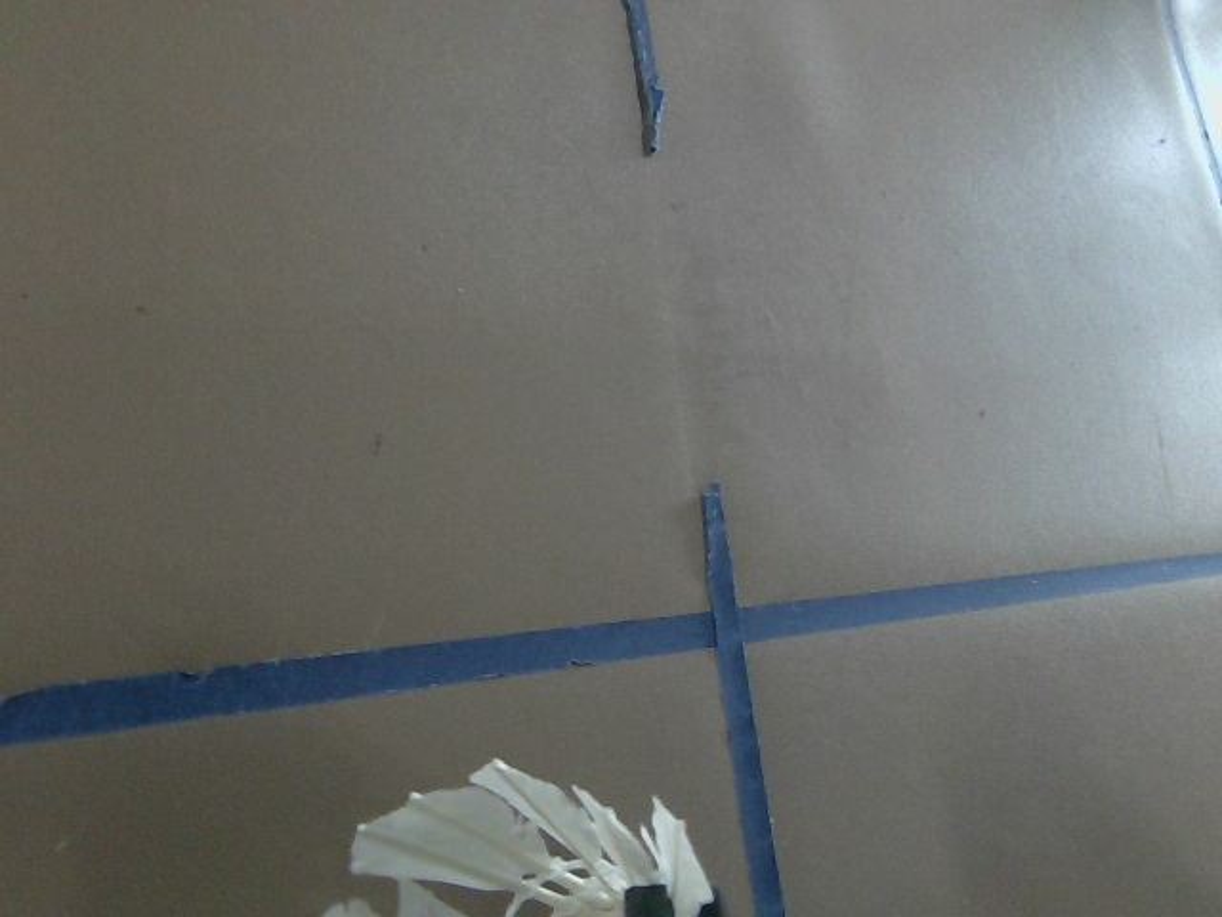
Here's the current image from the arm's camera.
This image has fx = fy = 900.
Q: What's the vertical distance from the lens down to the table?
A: It's 20.3 cm up.
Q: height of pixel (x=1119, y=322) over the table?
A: It's 0.0 cm up.
